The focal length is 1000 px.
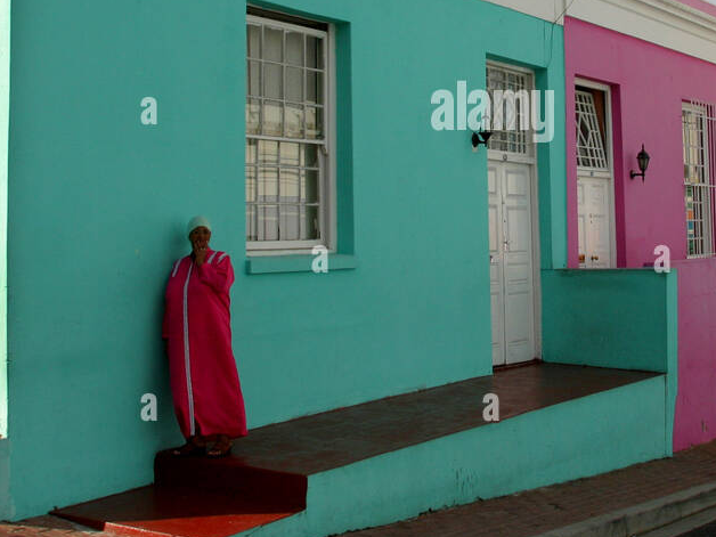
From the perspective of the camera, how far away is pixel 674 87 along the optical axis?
12.6 m

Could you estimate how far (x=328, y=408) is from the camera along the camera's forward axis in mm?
7848

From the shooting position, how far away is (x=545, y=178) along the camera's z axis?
34.1 ft

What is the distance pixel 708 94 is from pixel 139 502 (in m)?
10.1

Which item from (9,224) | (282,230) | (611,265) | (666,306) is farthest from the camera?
(611,265)

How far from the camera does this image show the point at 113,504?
6.23m

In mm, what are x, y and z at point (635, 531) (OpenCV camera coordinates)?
(2037, 1927, 7370)

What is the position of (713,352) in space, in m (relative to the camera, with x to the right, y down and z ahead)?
(3.86, 0.93, 10.66)

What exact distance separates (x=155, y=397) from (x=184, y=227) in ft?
3.59

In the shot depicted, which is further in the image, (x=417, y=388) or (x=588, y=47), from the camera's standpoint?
(x=588, y=47)

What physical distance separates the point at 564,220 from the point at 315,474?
5.41 meters

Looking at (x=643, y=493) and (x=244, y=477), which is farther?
(x=643, y=493)

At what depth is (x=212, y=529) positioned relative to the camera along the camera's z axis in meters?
5.74

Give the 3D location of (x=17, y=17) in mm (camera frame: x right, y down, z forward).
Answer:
(-1919, -1435, 5889)

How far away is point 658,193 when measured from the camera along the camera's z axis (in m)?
12.1

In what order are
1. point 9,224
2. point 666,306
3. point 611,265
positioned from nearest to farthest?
point 9,224
point 666,306
point 611,265

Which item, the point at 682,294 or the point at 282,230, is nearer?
the point at 282,230

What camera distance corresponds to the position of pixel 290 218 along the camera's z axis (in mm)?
7867

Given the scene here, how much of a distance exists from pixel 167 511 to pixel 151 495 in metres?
0.36

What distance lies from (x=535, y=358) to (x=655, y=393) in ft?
4.64

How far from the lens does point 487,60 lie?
387 inches

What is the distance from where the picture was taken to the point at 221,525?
582 cm

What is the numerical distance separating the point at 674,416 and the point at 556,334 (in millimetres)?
1456
